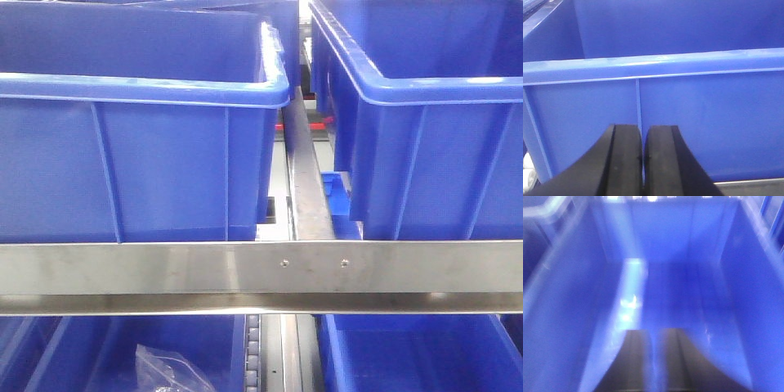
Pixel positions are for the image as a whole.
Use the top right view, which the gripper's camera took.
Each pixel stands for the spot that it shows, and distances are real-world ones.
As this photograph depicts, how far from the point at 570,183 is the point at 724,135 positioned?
230 millimetres

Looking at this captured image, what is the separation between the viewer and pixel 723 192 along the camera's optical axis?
0.321m

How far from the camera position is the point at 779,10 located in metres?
0.546

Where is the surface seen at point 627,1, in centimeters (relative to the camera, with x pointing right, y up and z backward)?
(-5.2, 19.3, -52.3)

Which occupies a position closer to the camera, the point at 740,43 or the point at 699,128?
the point at 699,128

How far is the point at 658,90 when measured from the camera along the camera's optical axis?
243mm

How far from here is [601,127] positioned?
0.865 feet

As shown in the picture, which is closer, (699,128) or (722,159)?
(699,128)

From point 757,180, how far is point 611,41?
1.248 feet

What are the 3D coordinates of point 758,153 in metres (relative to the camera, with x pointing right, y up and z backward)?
(0.112, -0.059, -0.301)

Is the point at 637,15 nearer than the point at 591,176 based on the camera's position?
No

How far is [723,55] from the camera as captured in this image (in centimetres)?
22.5

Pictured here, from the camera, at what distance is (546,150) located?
271 mm

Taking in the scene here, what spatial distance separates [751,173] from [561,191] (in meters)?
0.289

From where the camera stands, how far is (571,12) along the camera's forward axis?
489 mm

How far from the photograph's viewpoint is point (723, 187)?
31.9 centimetres

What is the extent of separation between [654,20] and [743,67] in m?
0.350
